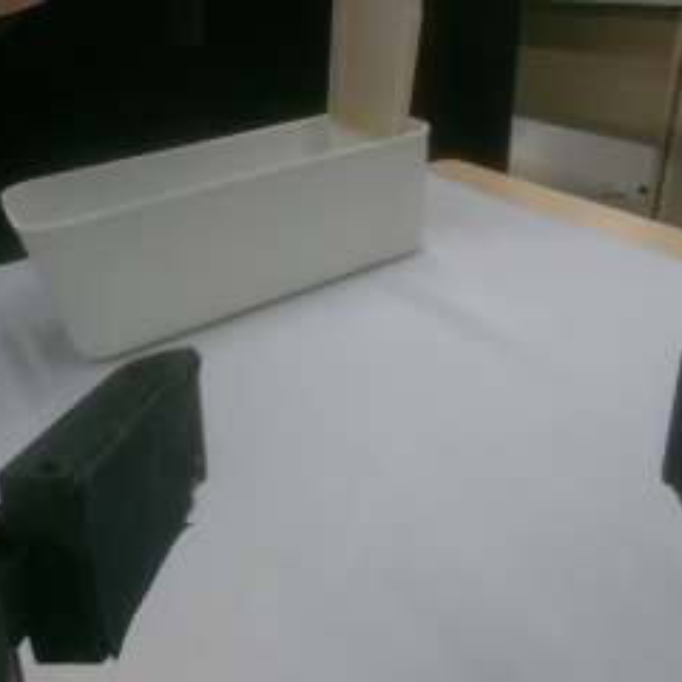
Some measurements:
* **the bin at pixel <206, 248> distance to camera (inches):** 15.0
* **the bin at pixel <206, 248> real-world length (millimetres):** 260
